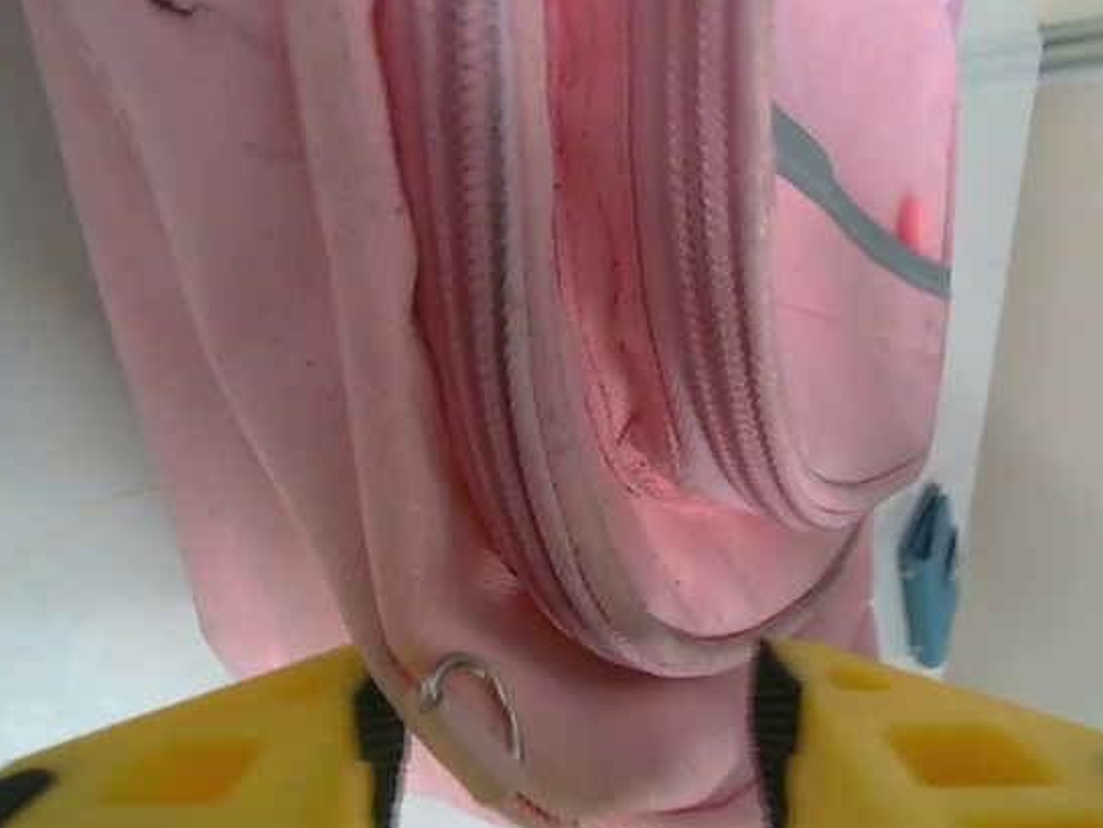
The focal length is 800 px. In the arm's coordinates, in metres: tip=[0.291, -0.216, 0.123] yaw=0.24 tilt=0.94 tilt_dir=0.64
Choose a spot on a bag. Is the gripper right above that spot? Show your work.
Bag: at (518, 224)
Where the gripper would land: (568, 676)
Error right in the picture ≈ -0.009 m
Error up in the picture ≈ 0.053 m
Picture right, in the arm's axes = (cos(yaw), sin(yaw)) = (cos(0.24), sin(0.24)) = (0.971, 0.238)
Picture up, in the arm's axes = (-sin(yaw), cos(yaw)) = (-0.238, 0.971)
Move = error right · picture right + error up · picture up = -0.009 · (0.971, 0.238) + 0.053 · (-0.238, 0.971) = (-0.021, 0.049) m
Goal = tip + move = (0.291, -0.216) + (-0.021, 0.049) = (0.270, -0.167) m
Length of the move = √((-0.021)² + 0.049²) = 0.053 m
Lined up (within 0.02 m)? 0.053 ≥ 0.02, so no
